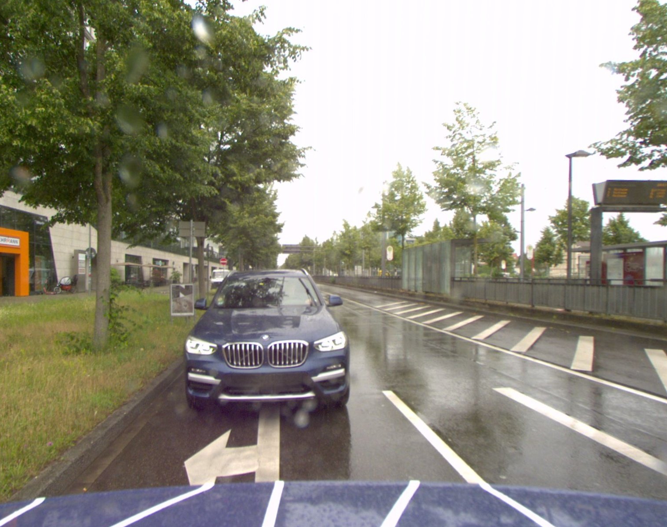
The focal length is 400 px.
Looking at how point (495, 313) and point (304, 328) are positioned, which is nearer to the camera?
point (304, 328)

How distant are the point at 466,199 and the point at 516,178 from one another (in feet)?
6.59

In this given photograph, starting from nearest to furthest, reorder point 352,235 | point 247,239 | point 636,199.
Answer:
1. point 636,199
2. point 247,239
3. point 352,235

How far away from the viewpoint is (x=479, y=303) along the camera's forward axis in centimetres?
1691

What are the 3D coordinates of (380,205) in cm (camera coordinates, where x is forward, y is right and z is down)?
(2852, 291, -397)

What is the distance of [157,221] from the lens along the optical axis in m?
15.7

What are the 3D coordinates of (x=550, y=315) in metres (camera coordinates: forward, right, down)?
(12.68, 6.21, 1.54)

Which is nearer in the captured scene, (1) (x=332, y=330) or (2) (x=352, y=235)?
(1) (x=332, y=330)

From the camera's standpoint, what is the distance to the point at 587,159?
1234 cm

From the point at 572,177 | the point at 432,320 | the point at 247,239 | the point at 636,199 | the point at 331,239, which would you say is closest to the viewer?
the point at 636,199

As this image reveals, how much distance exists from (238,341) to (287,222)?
107ft

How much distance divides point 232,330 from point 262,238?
101ft

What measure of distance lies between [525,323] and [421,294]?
1041 cm

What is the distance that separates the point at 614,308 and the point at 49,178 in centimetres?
1263

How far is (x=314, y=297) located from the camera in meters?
5.78

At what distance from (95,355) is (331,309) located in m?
4.04

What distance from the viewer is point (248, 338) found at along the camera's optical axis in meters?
4.14

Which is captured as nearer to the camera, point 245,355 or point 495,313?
point 245,355

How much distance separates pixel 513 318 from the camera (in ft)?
44.6

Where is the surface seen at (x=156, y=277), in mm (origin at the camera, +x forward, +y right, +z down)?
(47323, -22385, 1744)

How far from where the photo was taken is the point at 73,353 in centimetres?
675

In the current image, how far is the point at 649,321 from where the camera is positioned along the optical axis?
9.73 m

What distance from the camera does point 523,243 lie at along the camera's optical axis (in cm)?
3479
